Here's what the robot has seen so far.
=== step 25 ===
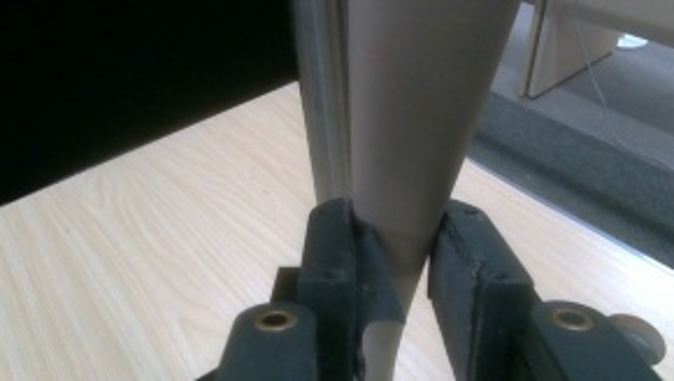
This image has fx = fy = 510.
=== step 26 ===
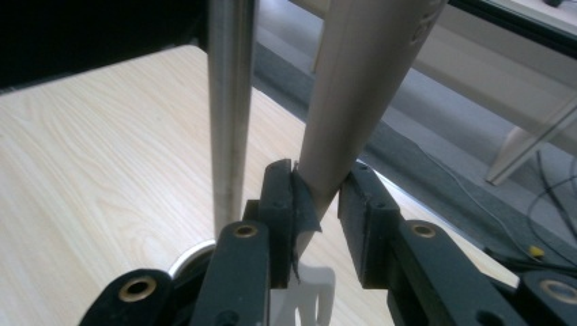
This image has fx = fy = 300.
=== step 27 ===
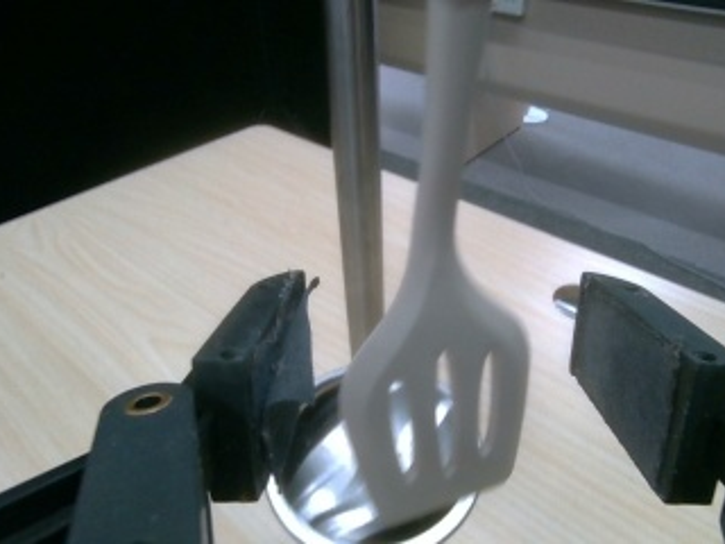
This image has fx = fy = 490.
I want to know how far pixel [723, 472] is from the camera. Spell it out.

Seven centimetres.

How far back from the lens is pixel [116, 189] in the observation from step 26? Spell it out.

Forty-one centimetres.

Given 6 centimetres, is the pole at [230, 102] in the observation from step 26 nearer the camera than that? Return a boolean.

False

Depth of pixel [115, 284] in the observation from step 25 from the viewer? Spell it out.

Forty-eight centimetres.

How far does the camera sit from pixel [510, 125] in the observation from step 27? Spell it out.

Two hundred seventeen centimetres.

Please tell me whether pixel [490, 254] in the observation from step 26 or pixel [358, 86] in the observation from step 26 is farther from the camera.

Pixel [490, 254] in the observation from step 26.

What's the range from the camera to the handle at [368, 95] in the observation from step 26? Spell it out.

Seven centimetres.

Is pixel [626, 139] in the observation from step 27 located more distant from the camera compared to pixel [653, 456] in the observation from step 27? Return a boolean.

True

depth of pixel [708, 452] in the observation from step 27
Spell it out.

Seven centimetres.

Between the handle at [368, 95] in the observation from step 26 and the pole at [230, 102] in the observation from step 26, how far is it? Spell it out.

Nine centimetres.

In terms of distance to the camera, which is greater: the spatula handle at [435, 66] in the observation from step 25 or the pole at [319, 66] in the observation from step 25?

The pole.

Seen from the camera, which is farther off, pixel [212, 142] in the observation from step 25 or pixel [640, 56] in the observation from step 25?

Pixel [640, 56] in the observation from step 25.

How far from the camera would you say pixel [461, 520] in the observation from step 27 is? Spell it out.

Thirty centimetres.

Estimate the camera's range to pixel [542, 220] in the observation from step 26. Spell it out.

One hundred forty-seven centimetres.

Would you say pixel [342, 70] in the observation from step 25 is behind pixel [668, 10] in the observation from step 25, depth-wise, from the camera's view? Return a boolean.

False

